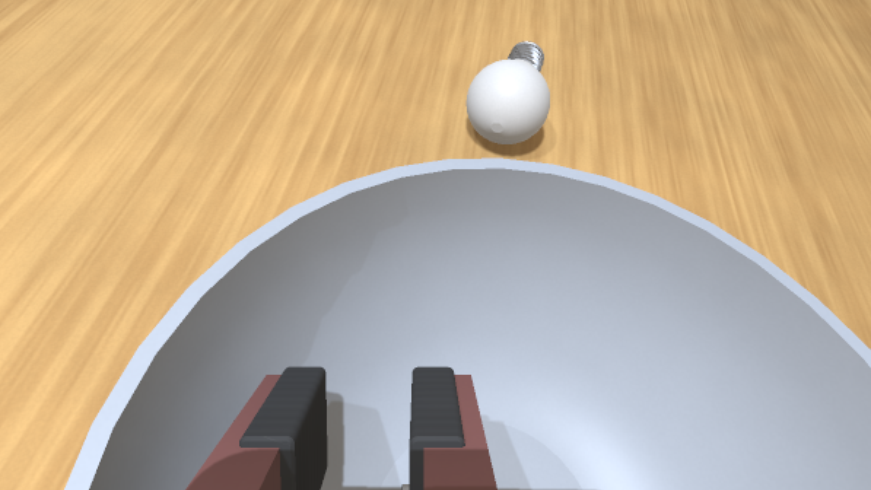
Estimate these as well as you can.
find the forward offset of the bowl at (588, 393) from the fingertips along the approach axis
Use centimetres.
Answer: 2.6
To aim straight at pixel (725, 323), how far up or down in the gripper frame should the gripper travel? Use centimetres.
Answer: 1.6 up
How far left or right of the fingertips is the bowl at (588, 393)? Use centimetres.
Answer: 5.2 to the right
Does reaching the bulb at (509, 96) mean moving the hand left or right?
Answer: right
